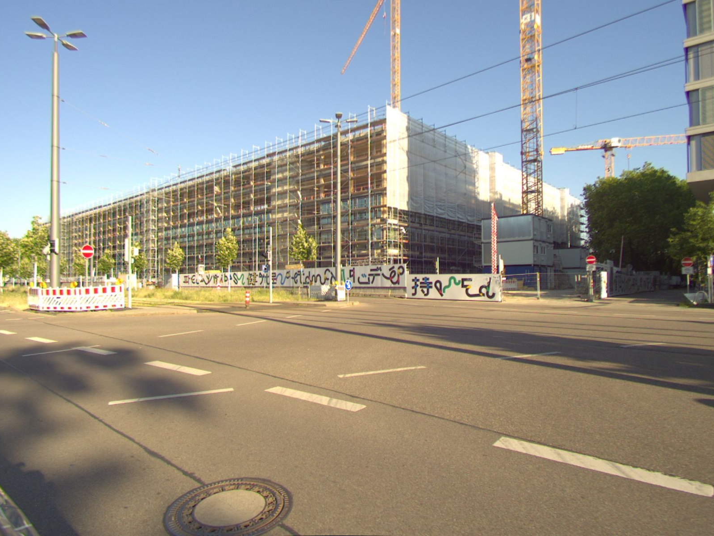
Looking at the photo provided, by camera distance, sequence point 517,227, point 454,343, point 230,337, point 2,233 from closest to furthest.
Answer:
1. point 454,343
2. point 230,337
3. point 2,233
4. point 517,227

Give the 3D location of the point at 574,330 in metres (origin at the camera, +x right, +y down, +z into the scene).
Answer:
(5.61, 1.57, 11.76)

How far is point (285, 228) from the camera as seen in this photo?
66545 mm

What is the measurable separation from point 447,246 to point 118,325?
5344 cm

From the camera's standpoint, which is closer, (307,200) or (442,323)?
(442,323)

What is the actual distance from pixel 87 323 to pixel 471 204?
61825mm

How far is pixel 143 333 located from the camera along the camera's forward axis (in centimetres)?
1125

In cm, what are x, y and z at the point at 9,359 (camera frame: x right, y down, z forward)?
(-630, 161, 785)

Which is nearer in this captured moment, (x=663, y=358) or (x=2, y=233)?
(x=663, y=358)

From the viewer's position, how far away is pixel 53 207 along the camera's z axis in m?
19.3

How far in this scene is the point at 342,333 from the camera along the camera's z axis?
11085mm

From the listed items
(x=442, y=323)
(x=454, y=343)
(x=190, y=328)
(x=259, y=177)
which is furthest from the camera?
(x=259, y=177)

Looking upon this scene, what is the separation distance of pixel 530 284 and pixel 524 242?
4737 millimetres

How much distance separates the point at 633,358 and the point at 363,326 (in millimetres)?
6873

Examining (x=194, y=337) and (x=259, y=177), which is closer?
(x=194, y=337)

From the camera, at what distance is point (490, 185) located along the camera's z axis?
2902 inches

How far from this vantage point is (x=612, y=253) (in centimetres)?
7567

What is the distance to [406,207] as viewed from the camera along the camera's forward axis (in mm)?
55462

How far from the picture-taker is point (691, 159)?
3584 centimetres

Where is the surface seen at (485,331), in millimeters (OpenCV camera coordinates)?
(3313, 1586, 11633)

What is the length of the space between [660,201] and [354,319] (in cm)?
8287

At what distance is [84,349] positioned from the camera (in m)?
8.98

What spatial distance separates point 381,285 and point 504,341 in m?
32.3
